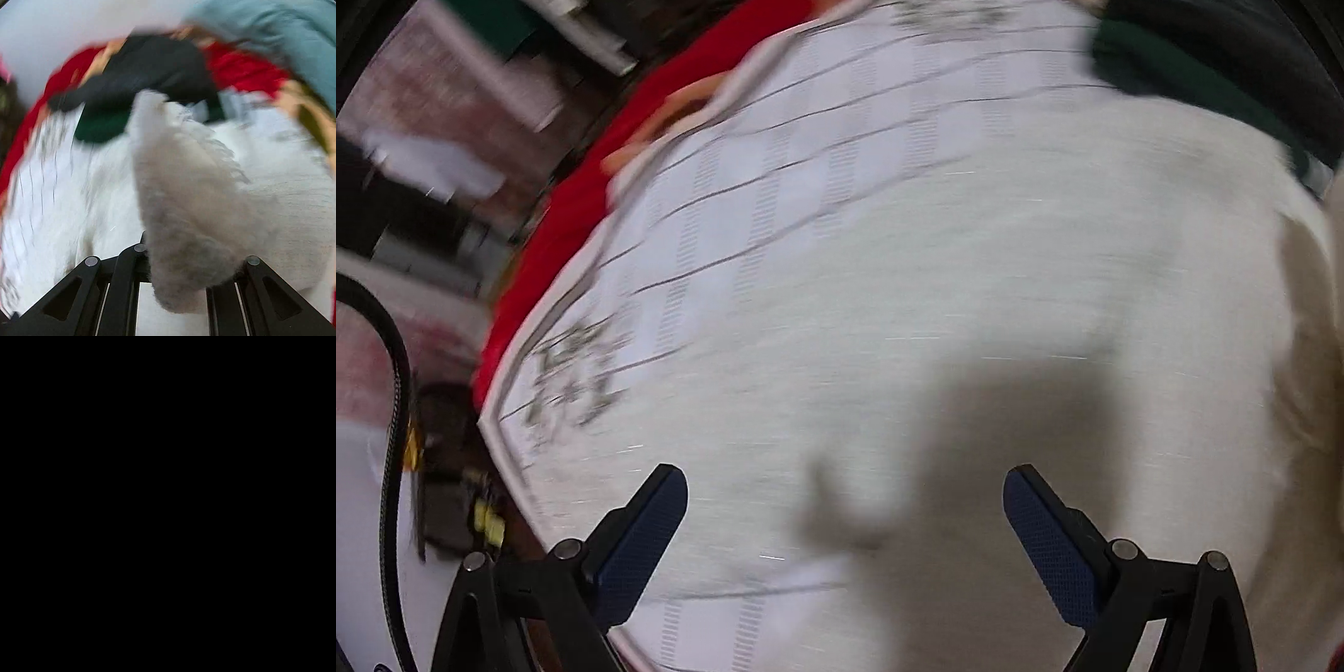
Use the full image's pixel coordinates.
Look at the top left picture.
point 78,235 z-depth ... 16.9cm.
the cream sweater at 289,197 depth (from camera) ... 14.6cm.
estimated depth of point 245,149 ... 17.9cm.
point 296,149 range from camera ... 16.7cm.
camera-to-point 69,221 distance ... 17.8cm.
point 150,290 camera depth ... 13.3cm.
greater camera distance (point 243,278, point 113,141) ... Point 113,141.
direct distance the cream sweater at 289,197–point 150,290 ... 19.3cm.
